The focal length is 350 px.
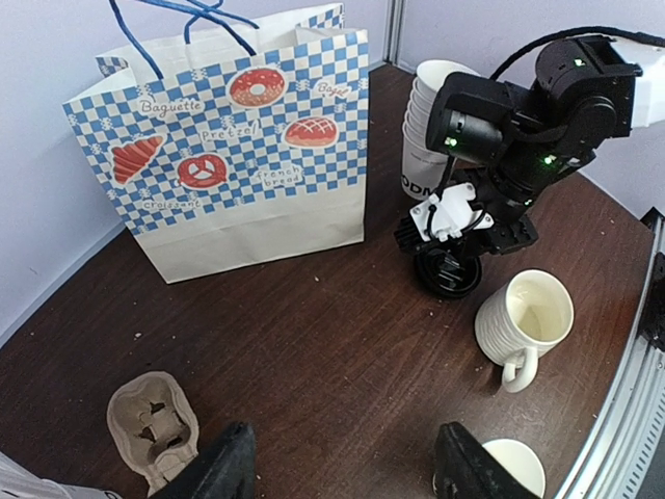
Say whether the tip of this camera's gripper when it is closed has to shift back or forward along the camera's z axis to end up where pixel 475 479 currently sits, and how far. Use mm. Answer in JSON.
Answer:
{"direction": "back", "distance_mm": 28}

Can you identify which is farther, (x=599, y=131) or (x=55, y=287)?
(x=55, y=287)

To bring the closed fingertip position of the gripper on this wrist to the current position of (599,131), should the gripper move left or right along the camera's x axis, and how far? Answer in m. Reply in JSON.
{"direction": "right", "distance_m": 0.183}

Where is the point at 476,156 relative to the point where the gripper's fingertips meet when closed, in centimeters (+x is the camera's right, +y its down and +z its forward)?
(10.7, -13.6, 16.7)

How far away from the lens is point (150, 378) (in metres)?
0.330

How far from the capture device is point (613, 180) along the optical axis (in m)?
0.578

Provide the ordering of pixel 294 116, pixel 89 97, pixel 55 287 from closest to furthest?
pixel 89 97, pixel 294 116, pixel 55 287

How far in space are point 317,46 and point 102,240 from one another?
468 mm

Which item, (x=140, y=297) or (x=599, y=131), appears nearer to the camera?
(x=599, y=131)

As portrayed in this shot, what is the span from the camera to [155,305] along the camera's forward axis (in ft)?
1.386

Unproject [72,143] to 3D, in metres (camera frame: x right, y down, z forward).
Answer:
(-0.373, -0.160, 0.365)

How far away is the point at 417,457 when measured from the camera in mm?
336

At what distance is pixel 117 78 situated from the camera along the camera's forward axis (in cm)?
24.6

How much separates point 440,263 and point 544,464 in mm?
289

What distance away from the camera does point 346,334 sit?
16.15 inches

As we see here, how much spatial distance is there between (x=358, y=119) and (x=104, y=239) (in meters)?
0.452

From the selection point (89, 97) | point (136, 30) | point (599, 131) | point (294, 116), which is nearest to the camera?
point (599, 131)

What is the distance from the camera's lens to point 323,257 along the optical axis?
46.3cm

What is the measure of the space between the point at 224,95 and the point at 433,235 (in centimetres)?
22.5

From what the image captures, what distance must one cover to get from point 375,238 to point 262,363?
0.224 meters

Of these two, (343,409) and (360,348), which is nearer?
(343,409)

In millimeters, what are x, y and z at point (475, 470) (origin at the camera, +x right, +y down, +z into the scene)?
(30, 48, 66)

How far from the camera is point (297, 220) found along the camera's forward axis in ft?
1.352

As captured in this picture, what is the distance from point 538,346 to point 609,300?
23.6 cm

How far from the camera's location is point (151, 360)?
0.384m

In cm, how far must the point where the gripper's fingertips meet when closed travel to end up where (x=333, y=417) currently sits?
29.3

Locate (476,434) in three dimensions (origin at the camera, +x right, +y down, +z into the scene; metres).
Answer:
(0.153, 0.199, 0.347)
